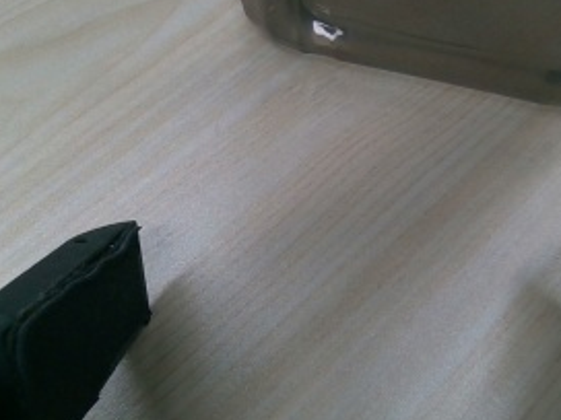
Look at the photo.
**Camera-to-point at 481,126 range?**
Somewhere near 119mm.

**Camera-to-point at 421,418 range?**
Somewhere near 89mm.

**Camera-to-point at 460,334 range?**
Somewhere near 96mm.

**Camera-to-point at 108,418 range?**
Somewhere near 95mm.

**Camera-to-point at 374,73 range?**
Somewhere near 130mm.

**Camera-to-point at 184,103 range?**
Somewhere near 130mm.

